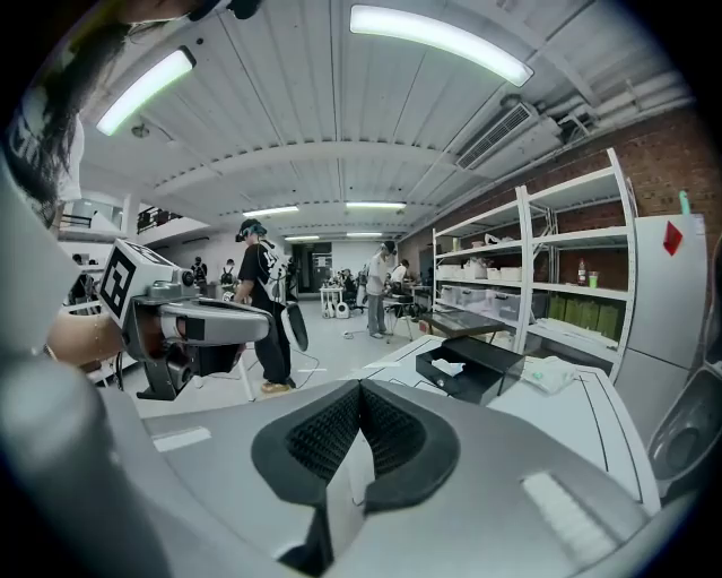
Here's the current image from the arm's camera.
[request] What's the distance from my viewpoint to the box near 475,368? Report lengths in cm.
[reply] Approx. 43.0 cm
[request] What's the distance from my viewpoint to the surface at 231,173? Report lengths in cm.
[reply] Approx. 211.1 cm
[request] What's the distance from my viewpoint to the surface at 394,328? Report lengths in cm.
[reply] Approx. 332.5 cm
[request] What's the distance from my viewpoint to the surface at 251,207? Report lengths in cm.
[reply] Approx. 355.1 cm
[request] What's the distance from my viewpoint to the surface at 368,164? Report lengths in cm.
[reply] Approx. 245.8 cm
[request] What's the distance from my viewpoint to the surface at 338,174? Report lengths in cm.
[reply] Approx. 271.1 cm
